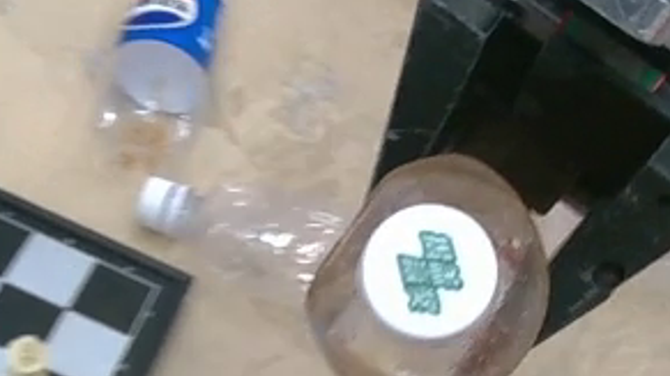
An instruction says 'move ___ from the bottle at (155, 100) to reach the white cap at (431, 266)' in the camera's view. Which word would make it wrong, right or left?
left
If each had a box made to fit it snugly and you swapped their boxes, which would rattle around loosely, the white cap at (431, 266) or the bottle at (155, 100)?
the white cap
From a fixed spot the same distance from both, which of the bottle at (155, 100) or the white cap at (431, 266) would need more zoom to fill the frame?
the white cap
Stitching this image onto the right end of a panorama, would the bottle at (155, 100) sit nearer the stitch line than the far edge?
yes
